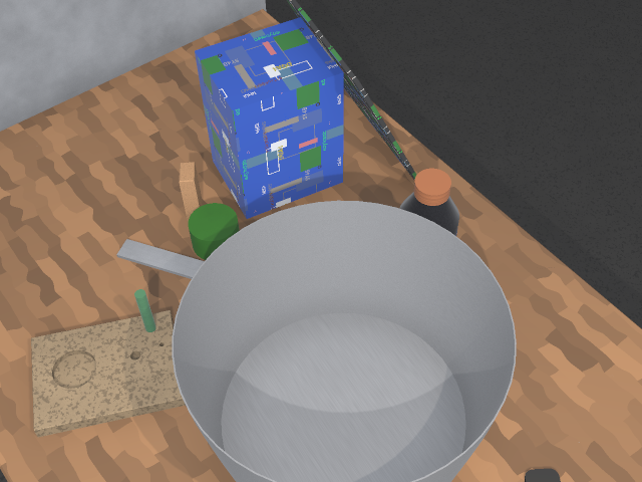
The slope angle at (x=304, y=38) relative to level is 0 deg.
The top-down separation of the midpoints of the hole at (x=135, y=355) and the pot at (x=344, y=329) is 189 mm.
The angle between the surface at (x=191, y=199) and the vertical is 0 deg.
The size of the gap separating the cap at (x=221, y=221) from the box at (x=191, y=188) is 6 mm.
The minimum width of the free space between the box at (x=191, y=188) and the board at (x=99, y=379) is 111 mm.
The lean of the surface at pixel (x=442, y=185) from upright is 89 deg.
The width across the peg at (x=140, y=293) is 9 mm.
